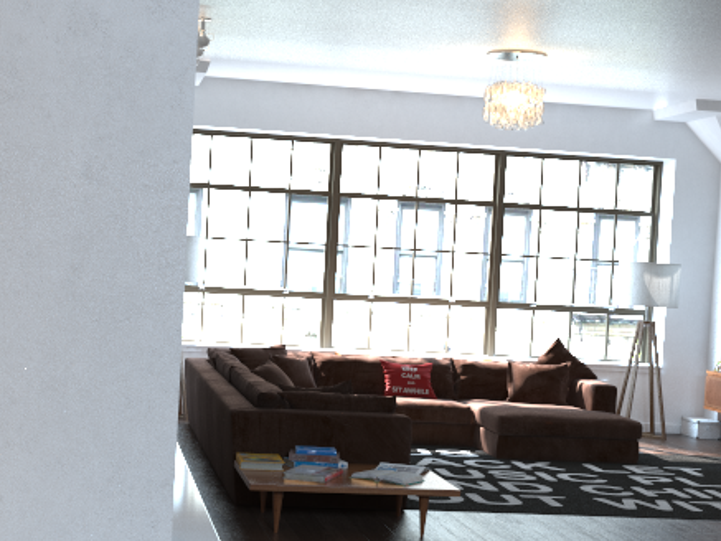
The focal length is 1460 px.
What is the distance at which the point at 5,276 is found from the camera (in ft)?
7.36

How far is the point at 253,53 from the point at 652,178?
4617 mm

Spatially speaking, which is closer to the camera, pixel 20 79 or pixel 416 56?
pixel 20 79

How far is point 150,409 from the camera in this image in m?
2.29

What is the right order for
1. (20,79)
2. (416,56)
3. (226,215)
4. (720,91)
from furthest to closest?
(226,215), (720,91), (416,56), (20,79)

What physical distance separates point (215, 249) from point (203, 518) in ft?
34.1

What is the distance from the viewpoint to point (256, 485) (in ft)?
24.2

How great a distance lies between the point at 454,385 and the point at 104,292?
403 inches

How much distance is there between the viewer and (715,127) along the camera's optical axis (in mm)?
13285

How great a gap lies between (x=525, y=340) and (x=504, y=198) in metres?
1.36

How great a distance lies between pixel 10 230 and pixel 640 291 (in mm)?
11243

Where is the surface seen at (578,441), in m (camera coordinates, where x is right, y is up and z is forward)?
(1.66, -1.30, 11.15)

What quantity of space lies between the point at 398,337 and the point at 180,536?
1089cm

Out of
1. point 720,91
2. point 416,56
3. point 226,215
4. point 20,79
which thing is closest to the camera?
point 20,79

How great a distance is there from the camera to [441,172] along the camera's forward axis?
1373 cm

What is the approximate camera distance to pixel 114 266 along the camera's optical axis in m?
2.27

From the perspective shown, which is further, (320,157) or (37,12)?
(320,157)

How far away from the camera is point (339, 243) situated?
13.5 meters

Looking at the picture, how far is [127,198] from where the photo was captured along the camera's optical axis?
7.47 feet

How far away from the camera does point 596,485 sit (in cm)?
991

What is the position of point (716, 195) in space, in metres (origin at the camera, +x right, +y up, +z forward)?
(3.33, 0.70, 13.82)

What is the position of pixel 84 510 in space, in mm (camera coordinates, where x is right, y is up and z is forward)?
(-432, -377, 2271)
